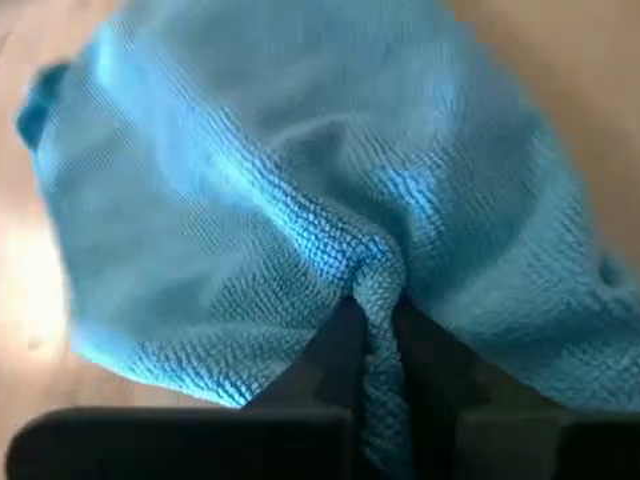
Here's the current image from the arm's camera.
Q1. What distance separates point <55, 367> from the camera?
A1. 18.7 centimetres

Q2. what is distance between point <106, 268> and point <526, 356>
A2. 13.7 centimetres

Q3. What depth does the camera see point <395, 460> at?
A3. 7.6 centimetres

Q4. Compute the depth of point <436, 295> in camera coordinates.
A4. 10.1 centimetres

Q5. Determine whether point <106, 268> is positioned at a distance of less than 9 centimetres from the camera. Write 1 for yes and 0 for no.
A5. 0

